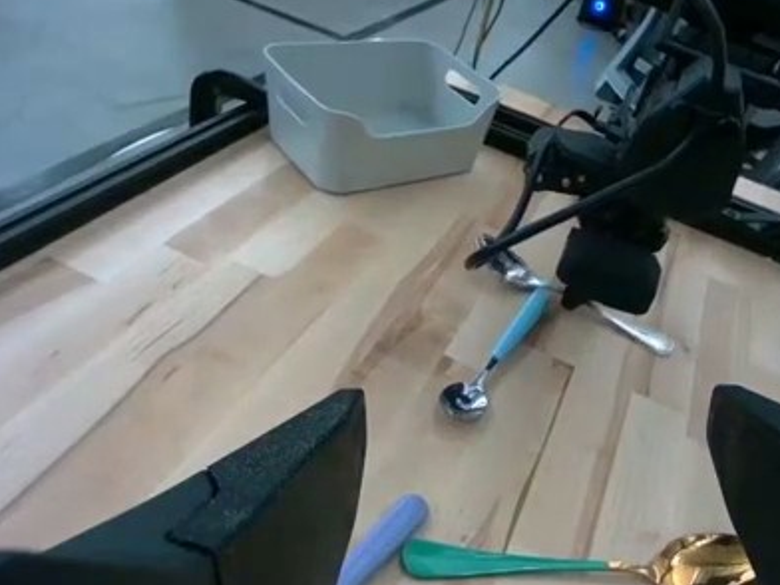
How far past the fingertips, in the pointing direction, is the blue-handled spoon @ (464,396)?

About 27 cm, forward only.

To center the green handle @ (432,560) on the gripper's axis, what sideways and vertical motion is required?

The in-plane displacement from the gripper axis to the green handle @ (432,560) amounts to 4 cm left and 18 cm down.

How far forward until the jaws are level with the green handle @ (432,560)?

Around 17 cm to go.

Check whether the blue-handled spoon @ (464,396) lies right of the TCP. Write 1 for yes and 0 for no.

0

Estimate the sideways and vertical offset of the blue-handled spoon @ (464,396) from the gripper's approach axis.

Move the gripper 2 cm left and 14 cm down.

